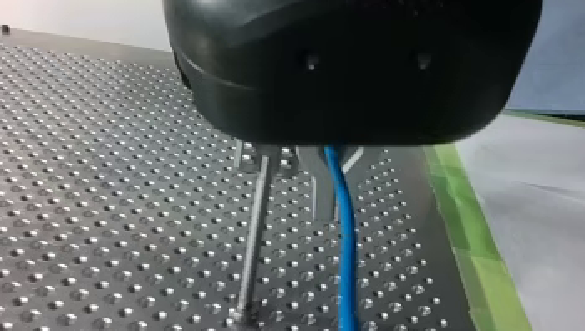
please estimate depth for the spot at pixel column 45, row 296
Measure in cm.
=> Depth: 30.1 cm.
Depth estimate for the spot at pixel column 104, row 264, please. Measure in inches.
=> Roughly 13.1 in from the viewpoint.
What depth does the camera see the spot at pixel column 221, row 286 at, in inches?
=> Somewhere near 13.1 in.
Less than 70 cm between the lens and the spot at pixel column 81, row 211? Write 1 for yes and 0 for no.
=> 1
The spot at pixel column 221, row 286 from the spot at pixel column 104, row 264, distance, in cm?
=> It comes to 7.7 cm.
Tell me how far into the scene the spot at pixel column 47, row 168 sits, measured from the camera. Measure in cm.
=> I'd estimate 41.7 cm.
